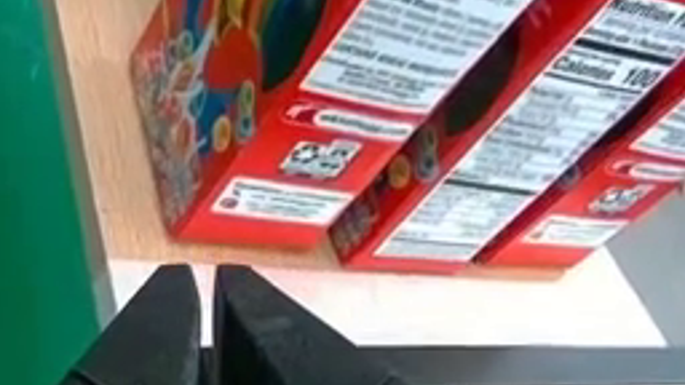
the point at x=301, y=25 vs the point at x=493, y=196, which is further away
The point at x=493, y=196.
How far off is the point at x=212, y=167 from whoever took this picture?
Roughly 213 millimeters.
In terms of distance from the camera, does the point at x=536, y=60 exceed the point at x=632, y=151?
No.
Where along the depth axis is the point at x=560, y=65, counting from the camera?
Roughly 211 millimeters.
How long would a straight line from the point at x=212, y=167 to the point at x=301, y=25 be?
Roughly 44 millimeters.
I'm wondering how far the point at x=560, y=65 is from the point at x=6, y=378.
Roughly 241 millimeters.
